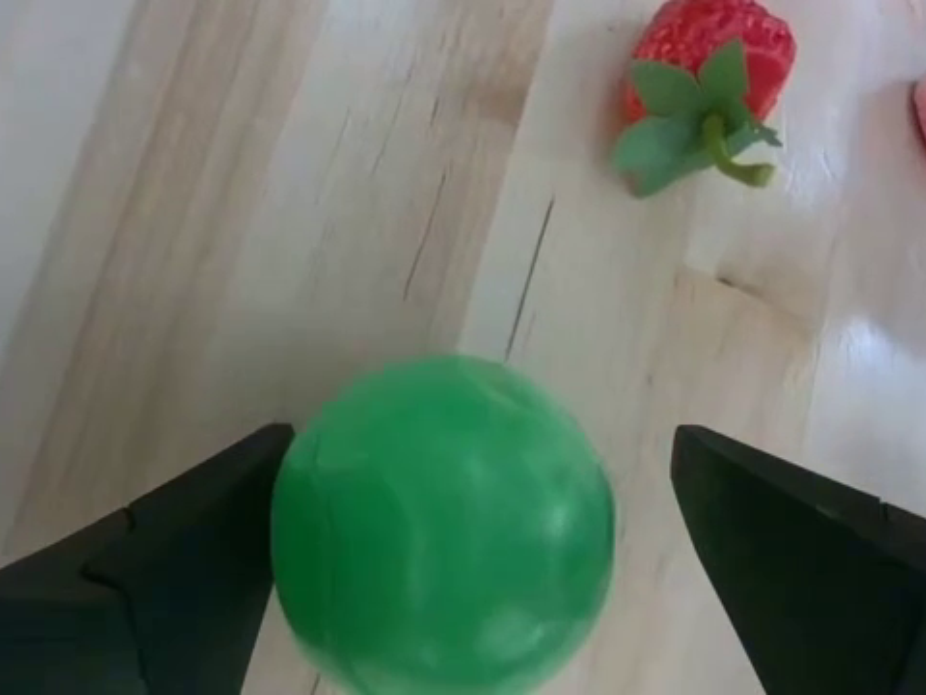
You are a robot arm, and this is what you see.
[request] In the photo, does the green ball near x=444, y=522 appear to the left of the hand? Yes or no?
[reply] yes
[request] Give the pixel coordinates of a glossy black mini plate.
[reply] no glossy black mini plate visible
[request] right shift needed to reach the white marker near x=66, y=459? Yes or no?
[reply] white marker not found
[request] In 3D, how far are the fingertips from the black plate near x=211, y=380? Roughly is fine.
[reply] no black plate in view
